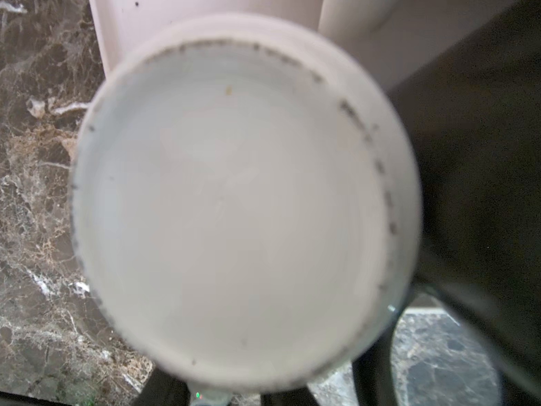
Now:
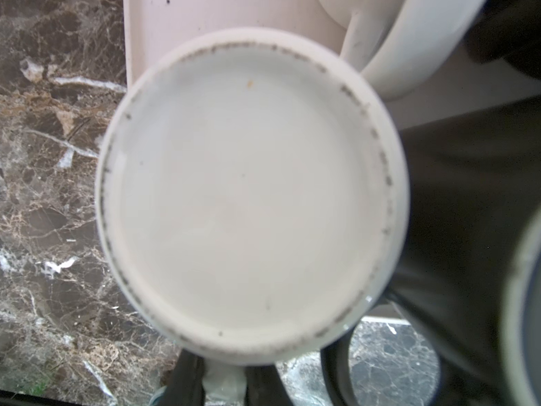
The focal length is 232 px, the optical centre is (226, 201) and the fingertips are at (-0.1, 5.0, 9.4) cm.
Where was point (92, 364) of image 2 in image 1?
[130, 377]
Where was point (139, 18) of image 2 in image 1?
[112, 29]
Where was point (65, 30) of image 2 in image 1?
[56, 62]
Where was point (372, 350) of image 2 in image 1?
[431, 347]
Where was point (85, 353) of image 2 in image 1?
[123, 366]
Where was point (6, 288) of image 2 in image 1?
[50, 311]
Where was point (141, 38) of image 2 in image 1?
[116, 48]
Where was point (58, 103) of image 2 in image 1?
[61, 132]
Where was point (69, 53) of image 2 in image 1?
[62, 83]
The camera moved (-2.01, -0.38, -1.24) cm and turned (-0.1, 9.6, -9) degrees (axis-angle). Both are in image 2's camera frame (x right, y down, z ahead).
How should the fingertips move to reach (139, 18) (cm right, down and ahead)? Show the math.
Match in image 1: (112, 29)
Lens distortion: small
Corrected for the turn = (112, 29) rotated by (0.1, -9.6, 9) degrees = (92, -8)
Disparity in x = 92 - 139 = -47 px
Pixels from centre = 92 - 226 = -134 px
Depth = (focal length × move right - pixels from centre × move ahead) / disparity = (232 × (-2.01) - (-134) × (-1.24)) / (-47) = (-466.32 - 166.16) / (-47) = -632.48 / (-47) = 13.5 cm
Right of the camera ≈ -5.1 cm
Down from the camera ≈ -10.1 cm
From the fingertips = (right, down, depth) - fingertips = (-5.1, -10.1, 13.5) - (-0.1, 5.0, 9.4) = (-5.0, -15.1, 4.1) cm
Would closing now pinch that exact spot? no
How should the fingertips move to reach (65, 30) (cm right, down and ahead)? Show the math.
Match in image 1: (56, 62)
Lens distortion: small
Corrected for the turn = (56, 62) rotated by (0.1, -9.6, 9) degrees = (17, 9)
Disparity in x = 17 - 65 = -48 px
Pixels from centre = 17 - 226 = -209 px
Depth = (focal length × move right - pixels from centre × move ahead) / disparity = (232 × (-2.01) - (-209) × (-1.24)) / (-48) = (-466.32 - 259.16) / (-48) = -725.48 / (-48) = 15.1 cm
Right of the camera ≈ -10.5 cm
Down from the camera ≈ -10.5 cm
From the fingertips = (right, down, depth) - fingertips = (-10.5, -10.5, 15.1) - (-0.1, 5.0, 9.4) = (-10.4, -15.5, 5.7) cm
Would closing now pinch that exact spot? no
